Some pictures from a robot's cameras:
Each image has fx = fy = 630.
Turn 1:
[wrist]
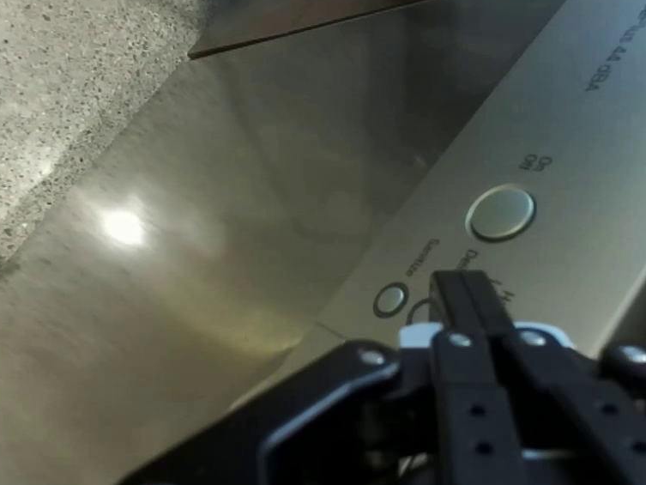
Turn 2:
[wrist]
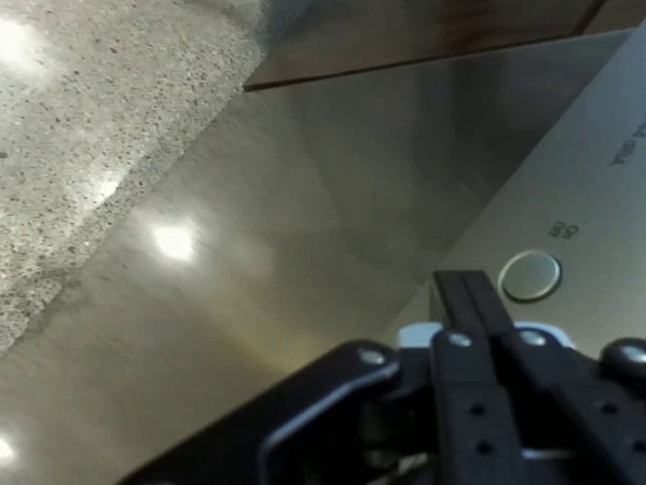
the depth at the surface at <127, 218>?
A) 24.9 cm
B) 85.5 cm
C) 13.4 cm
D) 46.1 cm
B)
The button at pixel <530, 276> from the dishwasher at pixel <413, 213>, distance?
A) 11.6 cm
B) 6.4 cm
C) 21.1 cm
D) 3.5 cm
A)
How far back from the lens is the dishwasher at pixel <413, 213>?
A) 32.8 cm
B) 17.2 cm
A)
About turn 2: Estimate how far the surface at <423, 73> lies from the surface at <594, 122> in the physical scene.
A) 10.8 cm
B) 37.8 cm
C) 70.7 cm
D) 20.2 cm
D)
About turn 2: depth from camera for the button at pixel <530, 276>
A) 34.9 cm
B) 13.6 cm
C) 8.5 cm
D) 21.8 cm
D)
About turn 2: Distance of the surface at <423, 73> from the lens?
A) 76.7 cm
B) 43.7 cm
B)
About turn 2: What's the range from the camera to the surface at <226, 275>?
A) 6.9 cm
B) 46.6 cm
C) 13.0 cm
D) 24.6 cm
B)
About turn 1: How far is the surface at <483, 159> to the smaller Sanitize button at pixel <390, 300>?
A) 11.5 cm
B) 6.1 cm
B)
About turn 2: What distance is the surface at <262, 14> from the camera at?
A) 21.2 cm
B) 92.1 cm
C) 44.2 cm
B)
